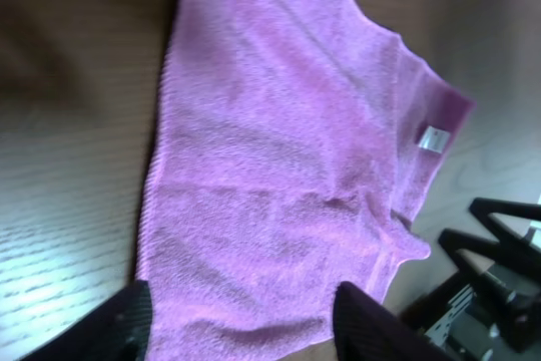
Fingertips to the white label at (435, 138): how far? [centimeters] Digits only.
31.3
What's the range from the camera to the purple terry cloth at (293, 170)? [centimeters] Digits only.
21.8
Estimate the left/right move needed to align the gripper with the purple terry cloth at (293, 170). [centimeters]
right 3.6
